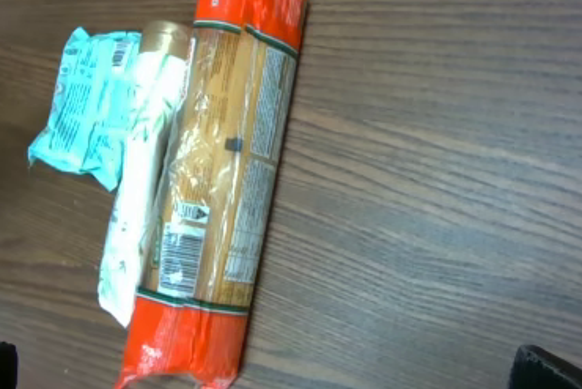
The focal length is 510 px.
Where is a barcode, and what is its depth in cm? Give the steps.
Position in the image: (184, 237)
Opposite edges: (175, 297), (185, 225)
Size in pixels = sqrt((185 - 175)^2 + (297 - 225)^2) = 73 px
Physical size: about 4.5 cm
Depth = focal length * physical size / size in pixels = 510 * 4.5 / 73 = 31.4 cm
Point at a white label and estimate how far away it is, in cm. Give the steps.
Position in the image: (257, 192)
Opposite edges: (238, 280), (264, 162)
Size in pixels = sqrt((264 - 238)^2 + (280 - 162)^2) = 121 px
Physical size: about 8.1 cm
Depth = focal length * physical size / size in pixels = 510 * 8.1 / 121 = 34.1 cm
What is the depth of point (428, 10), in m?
0.349
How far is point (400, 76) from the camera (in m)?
0.348
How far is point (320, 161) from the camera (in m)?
0.357
